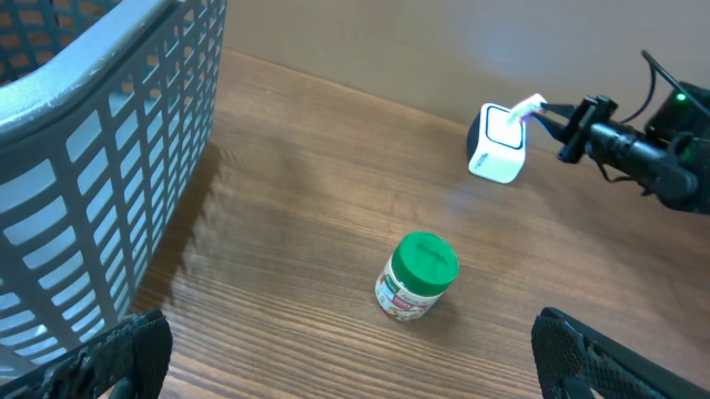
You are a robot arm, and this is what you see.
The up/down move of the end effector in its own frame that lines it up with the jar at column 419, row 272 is 15 cm down.
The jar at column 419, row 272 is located 27 cm from the end effector's fingertips.
